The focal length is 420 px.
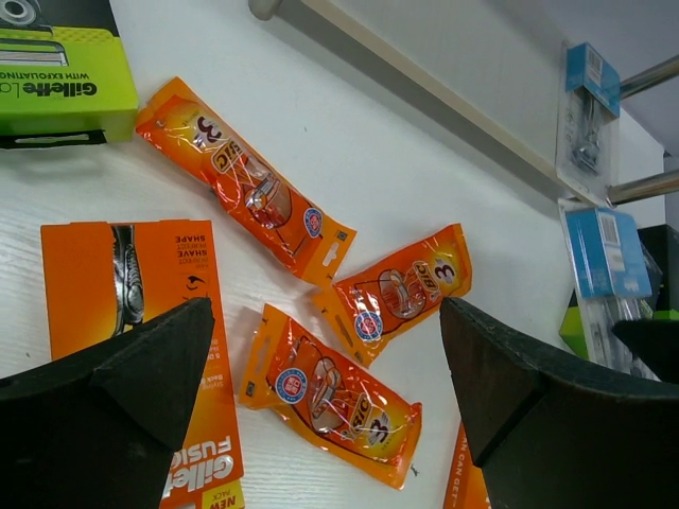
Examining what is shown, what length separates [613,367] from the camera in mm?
315

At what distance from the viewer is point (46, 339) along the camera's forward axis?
24.8 cm

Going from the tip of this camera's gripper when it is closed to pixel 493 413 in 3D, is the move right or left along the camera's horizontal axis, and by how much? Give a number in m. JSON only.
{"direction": "right", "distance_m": 0.043}

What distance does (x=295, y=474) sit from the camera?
31.7 cm

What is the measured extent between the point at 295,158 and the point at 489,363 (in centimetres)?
29.0

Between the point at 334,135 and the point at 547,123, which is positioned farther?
the point at 547,123

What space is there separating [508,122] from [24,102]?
1.314 feet

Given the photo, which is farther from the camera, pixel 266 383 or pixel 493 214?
pixel 493 214

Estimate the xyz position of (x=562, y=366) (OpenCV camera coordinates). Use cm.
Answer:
(4.5, 2.1, 8.3)

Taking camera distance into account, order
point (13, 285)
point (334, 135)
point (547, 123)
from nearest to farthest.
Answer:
point (13, 285), point (334, 135), point (547, 123)

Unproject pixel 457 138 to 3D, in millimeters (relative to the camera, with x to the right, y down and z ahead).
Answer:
(133, -141, 477)

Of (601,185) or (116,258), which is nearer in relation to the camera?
(116,258)

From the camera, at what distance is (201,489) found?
10.31 inches

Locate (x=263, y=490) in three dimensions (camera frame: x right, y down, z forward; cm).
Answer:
(-5.8, 16.9, 30.3)

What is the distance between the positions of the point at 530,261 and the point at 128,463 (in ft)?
1.691

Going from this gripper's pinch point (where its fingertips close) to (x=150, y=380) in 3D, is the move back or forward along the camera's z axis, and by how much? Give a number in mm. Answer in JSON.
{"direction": "back", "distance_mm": 47}

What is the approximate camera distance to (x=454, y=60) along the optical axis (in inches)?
15.42

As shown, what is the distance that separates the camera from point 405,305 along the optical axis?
382 millimetres

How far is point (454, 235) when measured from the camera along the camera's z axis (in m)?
0.420

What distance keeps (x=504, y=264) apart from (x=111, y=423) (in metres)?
0.471

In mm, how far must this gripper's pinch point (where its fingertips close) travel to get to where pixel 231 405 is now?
167

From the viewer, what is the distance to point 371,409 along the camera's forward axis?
0.345 metres

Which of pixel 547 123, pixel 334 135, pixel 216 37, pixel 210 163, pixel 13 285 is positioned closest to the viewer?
pixel 13 285

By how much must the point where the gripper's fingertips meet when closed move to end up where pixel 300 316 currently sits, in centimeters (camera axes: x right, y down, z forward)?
(-2.8, 2.9, 19.0)

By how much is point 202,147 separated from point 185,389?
0.689 feet

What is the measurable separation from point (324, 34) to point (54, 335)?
1.110ft

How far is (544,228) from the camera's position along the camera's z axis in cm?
54.6
